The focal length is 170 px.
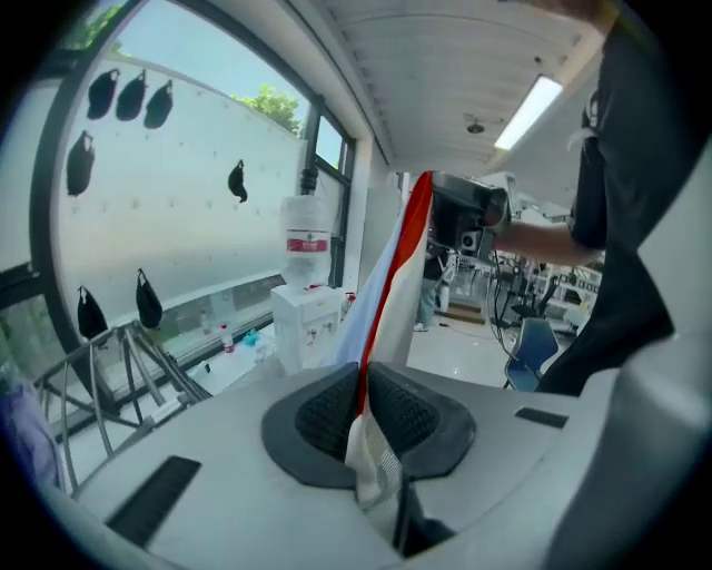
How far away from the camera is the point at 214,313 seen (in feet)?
2.93

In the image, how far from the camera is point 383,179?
2851 millimetres

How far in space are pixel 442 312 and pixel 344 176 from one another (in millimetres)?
2656

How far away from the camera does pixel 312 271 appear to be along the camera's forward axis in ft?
2.58

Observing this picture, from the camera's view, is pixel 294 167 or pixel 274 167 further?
pixel 294 167

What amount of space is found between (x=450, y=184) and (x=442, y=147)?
127.47 inches

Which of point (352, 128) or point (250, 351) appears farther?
point (352, 128)

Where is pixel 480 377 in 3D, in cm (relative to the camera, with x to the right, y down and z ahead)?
(124.2, 98.7, 137.3)

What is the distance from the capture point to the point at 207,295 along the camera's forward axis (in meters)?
0.84

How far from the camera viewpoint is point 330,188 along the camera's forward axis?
1.87 meters

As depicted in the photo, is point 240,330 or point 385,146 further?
point 385,146

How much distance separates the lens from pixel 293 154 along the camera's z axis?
1.21 metres

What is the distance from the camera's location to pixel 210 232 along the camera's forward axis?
2.547 feet

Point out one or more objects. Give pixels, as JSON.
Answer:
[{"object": "cloth", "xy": [387, 274]}]

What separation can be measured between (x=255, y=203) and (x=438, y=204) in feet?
4.15

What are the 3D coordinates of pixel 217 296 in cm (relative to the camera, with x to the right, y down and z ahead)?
(-93.0, 9.3, 90.6)

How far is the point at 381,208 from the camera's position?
216.0 cm

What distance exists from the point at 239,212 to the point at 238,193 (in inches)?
4.94
